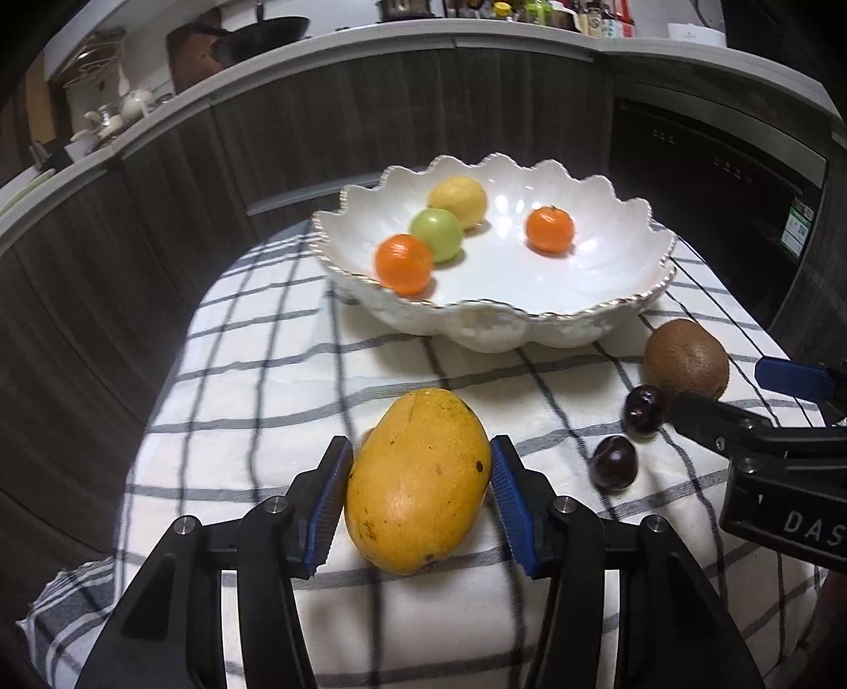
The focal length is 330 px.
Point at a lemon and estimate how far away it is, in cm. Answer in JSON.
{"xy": [457, 202], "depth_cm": 27.5}
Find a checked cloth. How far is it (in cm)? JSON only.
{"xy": [264, 391], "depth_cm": 20.6}
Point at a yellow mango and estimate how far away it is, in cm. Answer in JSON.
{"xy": [417, 482], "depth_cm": 9.3}
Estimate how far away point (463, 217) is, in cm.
28.4
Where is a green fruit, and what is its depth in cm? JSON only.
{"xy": [436, 235], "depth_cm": 24.9}
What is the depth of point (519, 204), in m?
0.32
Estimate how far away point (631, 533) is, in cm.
6.3
